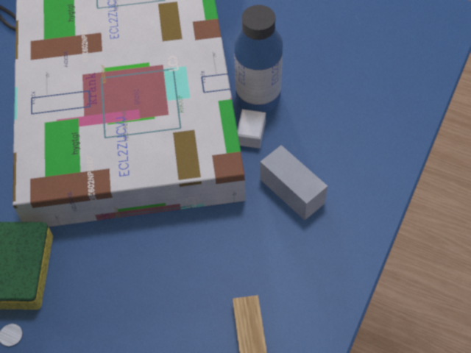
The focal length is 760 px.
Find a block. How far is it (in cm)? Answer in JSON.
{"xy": [293, 182], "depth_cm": 67.5}
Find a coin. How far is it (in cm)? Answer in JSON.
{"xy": [11, 334], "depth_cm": 63.8}
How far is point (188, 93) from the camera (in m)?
0.710
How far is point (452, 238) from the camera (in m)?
1.424
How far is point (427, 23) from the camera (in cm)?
81.0
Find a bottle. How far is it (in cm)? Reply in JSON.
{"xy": [258, 60], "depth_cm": 68.6}
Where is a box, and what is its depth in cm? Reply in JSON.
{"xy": [121, 110], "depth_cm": 70.1}
